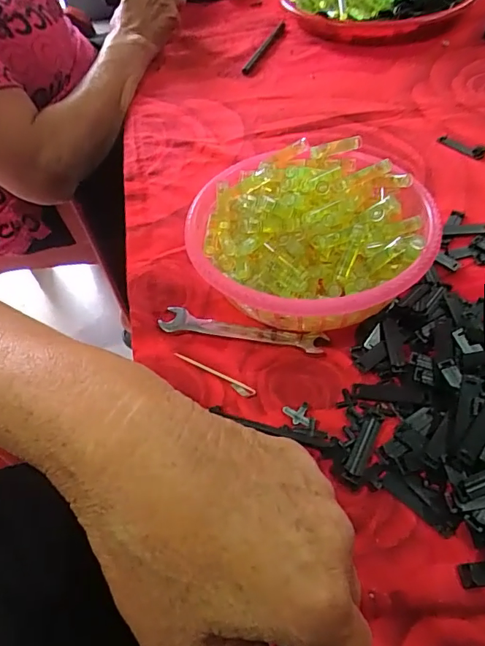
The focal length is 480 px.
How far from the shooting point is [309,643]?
0.482ft

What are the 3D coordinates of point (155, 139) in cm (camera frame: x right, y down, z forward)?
(-9.0, -19.1, 49.9)

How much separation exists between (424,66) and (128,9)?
36.4cm

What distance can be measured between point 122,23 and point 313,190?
0.417 meters

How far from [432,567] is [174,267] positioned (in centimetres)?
26.3

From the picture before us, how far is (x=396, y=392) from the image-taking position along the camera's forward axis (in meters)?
0.295

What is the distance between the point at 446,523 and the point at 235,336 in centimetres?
16.9

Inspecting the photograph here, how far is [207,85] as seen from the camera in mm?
565

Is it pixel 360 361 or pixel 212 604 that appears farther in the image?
pixel 360 361

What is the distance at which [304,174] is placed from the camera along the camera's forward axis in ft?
1.149

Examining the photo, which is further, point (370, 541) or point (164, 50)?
point (164, 50)

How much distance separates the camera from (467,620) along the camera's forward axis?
22.0 cm

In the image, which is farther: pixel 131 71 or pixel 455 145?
pixel 131 71

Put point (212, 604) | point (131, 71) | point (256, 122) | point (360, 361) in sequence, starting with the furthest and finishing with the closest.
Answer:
point (131, 71)
point (256, 122)
point (360, 361)
point (212, 604)

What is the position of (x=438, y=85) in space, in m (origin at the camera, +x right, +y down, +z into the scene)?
(0.215, -0.260, 0.532)

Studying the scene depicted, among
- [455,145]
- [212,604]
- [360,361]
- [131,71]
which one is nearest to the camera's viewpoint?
[212,604]

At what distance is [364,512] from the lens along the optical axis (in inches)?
10.07

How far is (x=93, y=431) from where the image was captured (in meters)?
0.146

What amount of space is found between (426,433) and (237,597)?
0.547 ft

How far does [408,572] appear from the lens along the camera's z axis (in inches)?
9.23

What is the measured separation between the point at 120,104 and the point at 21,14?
12.7 centimetres

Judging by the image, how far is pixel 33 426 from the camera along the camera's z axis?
0.148m

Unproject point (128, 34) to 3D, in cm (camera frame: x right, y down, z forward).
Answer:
(-13.8, -34.8, 58.4)
